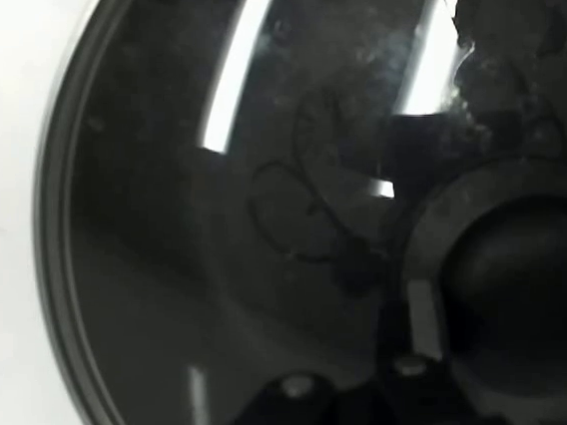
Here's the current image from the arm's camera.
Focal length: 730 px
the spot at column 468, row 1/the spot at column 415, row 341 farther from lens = spot at column 468, row 1
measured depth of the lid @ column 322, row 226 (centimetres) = 21.3
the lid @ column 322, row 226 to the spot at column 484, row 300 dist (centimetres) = 6.3
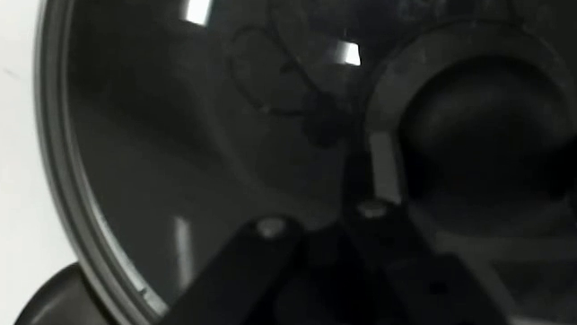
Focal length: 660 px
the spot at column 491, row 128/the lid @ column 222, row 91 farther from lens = lid @ column 222, row 91
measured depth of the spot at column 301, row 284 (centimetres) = 11.5
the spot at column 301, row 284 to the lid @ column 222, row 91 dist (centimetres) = 11.2
